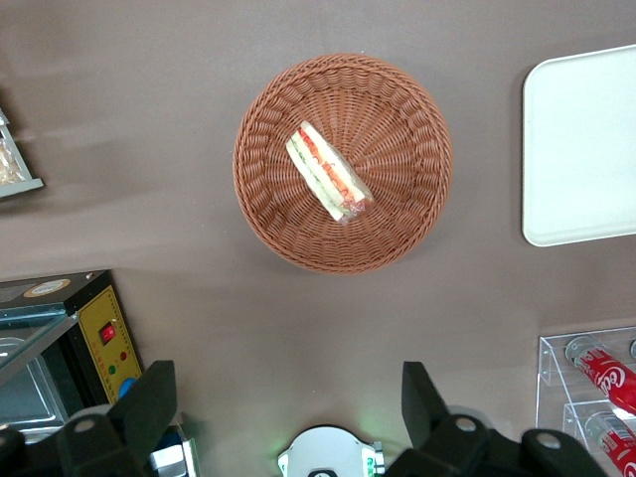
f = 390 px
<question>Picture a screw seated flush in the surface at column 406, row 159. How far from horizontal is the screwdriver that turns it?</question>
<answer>Around 89°</answer>
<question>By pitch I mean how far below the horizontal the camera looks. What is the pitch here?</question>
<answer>Around 72°</answer>
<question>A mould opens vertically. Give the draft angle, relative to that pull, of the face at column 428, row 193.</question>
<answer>Around 30°</answer>
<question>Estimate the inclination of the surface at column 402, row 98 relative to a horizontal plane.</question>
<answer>Around 64°</answer>
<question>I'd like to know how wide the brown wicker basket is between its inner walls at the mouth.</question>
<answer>Around 10.7in</answer>
